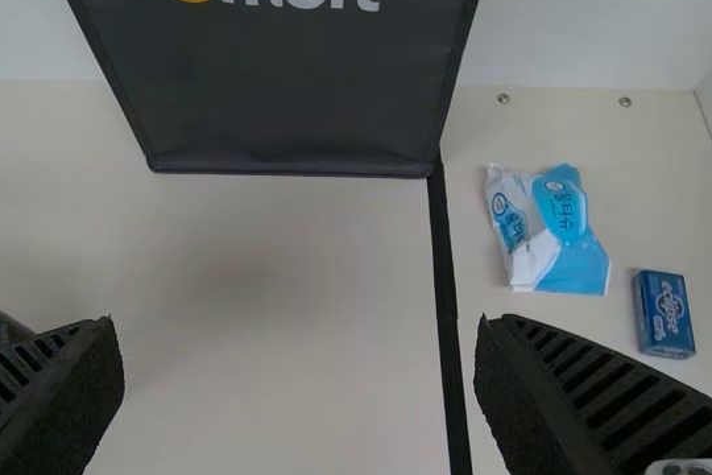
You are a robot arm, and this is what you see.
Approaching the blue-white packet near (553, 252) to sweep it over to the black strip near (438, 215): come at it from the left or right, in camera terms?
right
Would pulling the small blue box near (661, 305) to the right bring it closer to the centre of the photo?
no
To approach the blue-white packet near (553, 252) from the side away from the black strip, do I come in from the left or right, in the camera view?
right
